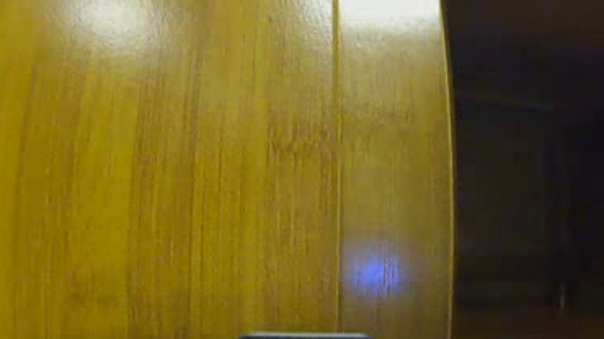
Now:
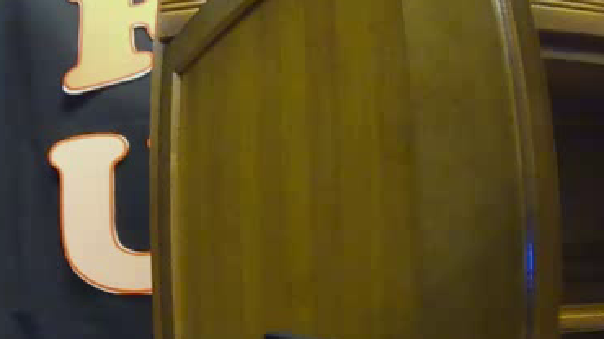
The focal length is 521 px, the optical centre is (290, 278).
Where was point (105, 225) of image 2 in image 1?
out of view
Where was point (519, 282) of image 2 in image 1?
moved
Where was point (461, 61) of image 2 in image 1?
moved
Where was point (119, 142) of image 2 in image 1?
out of view
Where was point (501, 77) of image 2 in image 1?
moved
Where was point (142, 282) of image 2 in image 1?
out of view
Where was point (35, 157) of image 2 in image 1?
out of view
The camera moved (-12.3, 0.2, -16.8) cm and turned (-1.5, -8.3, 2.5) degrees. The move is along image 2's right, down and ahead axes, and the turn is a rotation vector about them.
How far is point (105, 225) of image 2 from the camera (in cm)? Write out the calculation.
Match in image 1: out of view, so can't triangulate
Estimated depth ≈ 86.0 cm
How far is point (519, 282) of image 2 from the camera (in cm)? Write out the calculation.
Match in image 1: it moved, so can't triangulate
Estimated depth ≈ 11.7 cm
